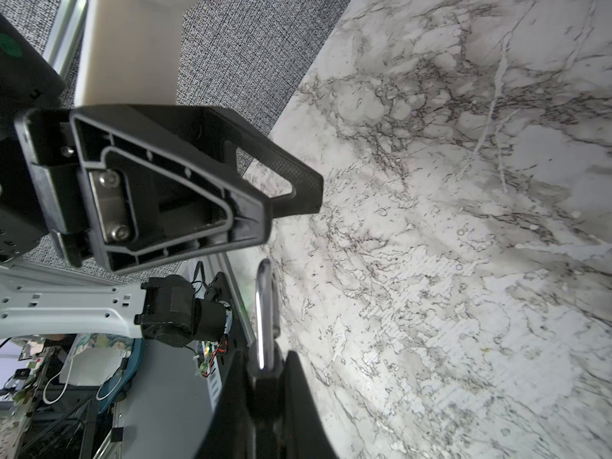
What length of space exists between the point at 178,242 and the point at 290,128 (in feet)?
1.54

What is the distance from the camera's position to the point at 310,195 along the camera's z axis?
0.396 feet

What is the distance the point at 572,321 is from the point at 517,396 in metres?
0.06

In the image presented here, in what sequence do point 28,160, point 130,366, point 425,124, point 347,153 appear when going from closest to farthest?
1. point 28,160
2. point 425,124
3. point 347,153
4. point 130,366

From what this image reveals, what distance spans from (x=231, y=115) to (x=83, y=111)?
6.9 cm

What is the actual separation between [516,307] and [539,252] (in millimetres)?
43

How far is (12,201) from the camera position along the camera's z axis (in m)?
0.14

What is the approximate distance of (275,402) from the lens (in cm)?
7.2

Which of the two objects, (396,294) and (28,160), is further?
(396,294)

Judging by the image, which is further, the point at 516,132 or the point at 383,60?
the point at 383,60

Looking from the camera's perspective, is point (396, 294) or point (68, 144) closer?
point (68, 144)

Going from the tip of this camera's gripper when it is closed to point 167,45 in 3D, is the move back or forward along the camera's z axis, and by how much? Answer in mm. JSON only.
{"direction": "forward", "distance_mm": 21}

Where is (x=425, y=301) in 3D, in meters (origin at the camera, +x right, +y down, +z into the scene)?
(0.109, 0.063, 0.262)

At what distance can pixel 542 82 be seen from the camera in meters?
0.26

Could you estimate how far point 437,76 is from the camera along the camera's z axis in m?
0.33

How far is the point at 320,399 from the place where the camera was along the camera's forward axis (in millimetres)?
297

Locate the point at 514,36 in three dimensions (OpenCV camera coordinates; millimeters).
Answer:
(209, -185, 288)

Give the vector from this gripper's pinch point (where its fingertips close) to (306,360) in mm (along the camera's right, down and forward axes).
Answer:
(12, 104, 230)

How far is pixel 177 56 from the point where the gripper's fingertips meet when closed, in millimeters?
144

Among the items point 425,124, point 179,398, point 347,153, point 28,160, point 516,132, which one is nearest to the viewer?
point 28,160

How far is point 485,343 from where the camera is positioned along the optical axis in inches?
8.88

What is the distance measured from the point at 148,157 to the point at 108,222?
3.4 cm

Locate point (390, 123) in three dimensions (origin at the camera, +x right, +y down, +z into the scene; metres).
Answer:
(0.110, -0.133, 0.357)

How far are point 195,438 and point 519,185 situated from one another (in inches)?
21.14

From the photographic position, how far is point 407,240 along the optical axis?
0.29 metres

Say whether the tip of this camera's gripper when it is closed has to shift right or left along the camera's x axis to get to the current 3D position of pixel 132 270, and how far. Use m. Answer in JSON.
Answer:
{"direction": "left", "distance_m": 0.062}

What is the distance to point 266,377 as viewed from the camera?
0.07m
